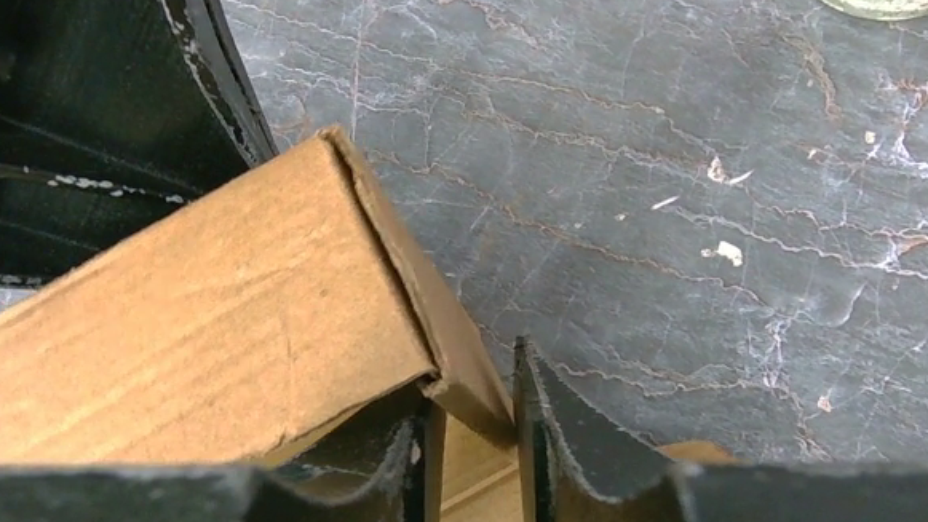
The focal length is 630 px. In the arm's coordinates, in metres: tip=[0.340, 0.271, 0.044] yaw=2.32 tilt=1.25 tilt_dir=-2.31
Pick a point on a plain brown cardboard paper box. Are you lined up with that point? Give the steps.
Plain brown cardboard paper box: at (251, 320)
Spot straight below the gripper: (478, 356)
Offset right in the picture ≈ -0.020 m
Offset up in the picture ≈ -0.008 m (measured parallel to the ground, though from here the point appears above the landing spot)
Picture right, in the arm's axes = (cos(yaw), sin(yaw)) = (cos(2.32), sin(2.32)) = (-0.681, 0.732)
Picture up, in the arm's axes = (-sin(yaw), cos(yaw)) = (-0.732, -0.681)
Move = offset right × picture right + offset up × picture up = -0.020 × (-0.681, 0.732) + (-0.008) × (-0.732, -0.681) = (0.019, -0.009) m
Goal = tip + move = (0.340, 0.271) + (0.019, -0.009) = (0.359, 0.262) m
Length of the move = √(0.019² + (-0.009)²) = 0.021 m
Lined up (within 0.02 m)? 0.021 ≥ 0.02, so no
